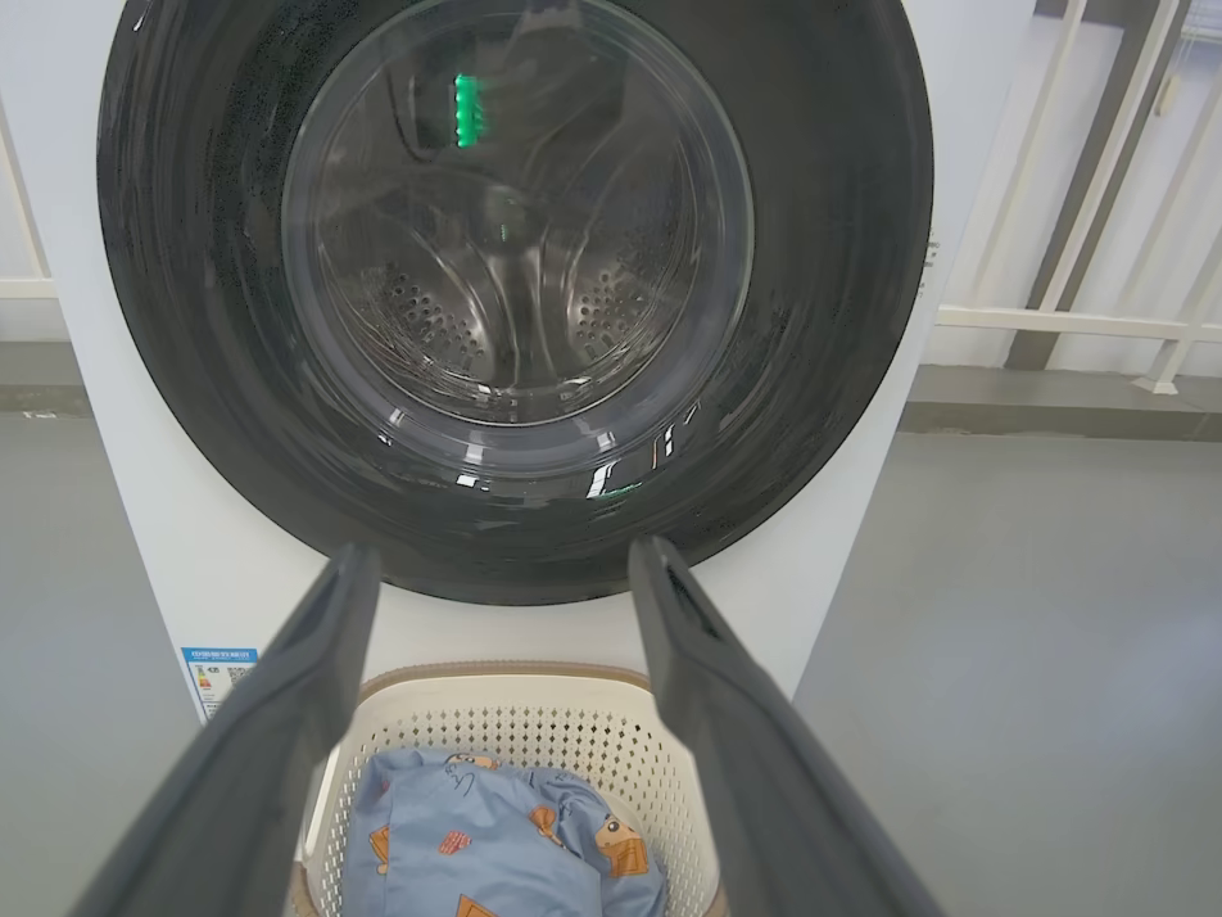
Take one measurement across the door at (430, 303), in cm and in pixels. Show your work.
True span ≈ 47.1 cm
Opposite edges: (121, 303), (913, 303)
Apparent span = 913 − 121 = 792 px
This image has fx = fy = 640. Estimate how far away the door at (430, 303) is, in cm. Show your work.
Depth = focal length × true span ÷ apparent span = 640 × 47.1 ÷ 792 = 38.1 cm
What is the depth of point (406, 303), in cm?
45.0
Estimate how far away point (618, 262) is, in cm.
44.1
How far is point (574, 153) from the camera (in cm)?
40.1
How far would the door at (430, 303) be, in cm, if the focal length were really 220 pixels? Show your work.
Depth = focal length × true span ÷ apparent span = 220 × 47.1 ÷ 792 = 13.1 cm
